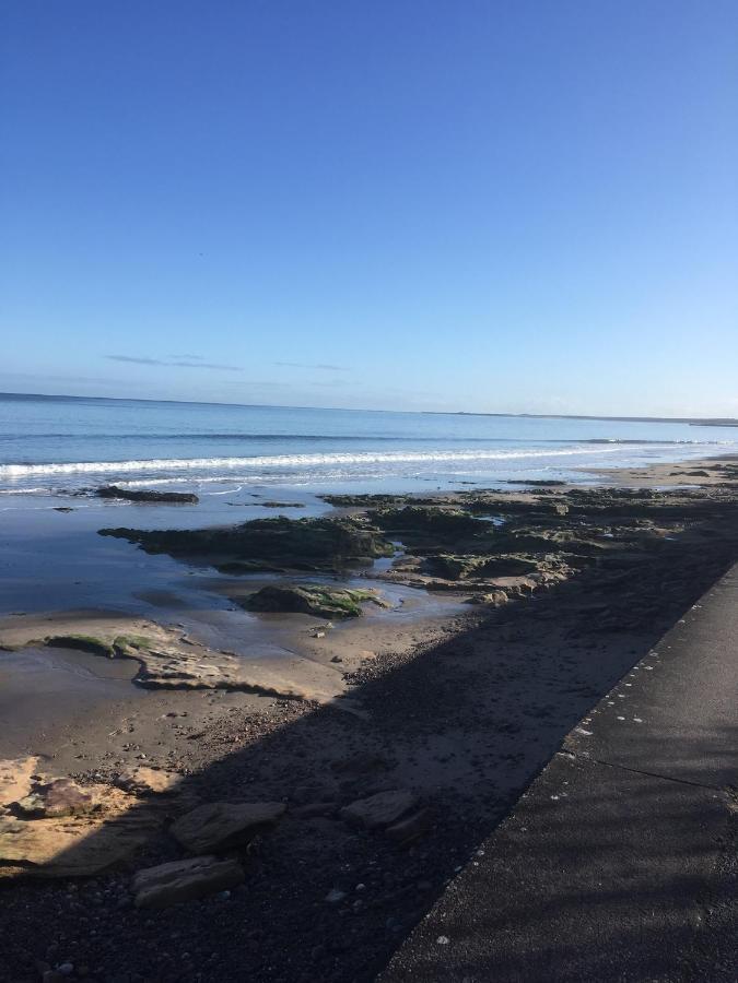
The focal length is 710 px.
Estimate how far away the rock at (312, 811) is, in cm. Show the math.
Opposite edges: (293, 812), (336, 808)
Real span ≈ 26.6 cm
Apparent span = √((336 − 293)² + (812 − 808)²) = 43 px
Distance = focal length × real span ÷ apparent span = 710 × 26.6 ÷ 43 = 439.2 cm
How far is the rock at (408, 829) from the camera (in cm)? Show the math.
Opposite edges: (385, 836), (430, 813)
Real span ≈ 27.8 cm
Apparent span = √((430 − 385)² + (836 − 813)²) = 51 px
Distance = focal length × real span ÷ apparent span = 710 × 27.8 ÷ 51 = 387.0 cm
